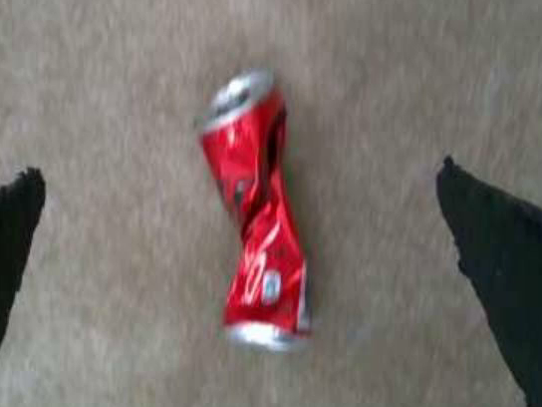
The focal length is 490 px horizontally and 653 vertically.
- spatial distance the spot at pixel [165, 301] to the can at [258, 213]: 10.1cm.
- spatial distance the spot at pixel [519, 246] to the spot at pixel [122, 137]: 28.4cm.
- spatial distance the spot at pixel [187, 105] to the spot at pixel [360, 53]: 11.5cm.
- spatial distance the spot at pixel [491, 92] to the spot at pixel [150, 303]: 24.2cm.
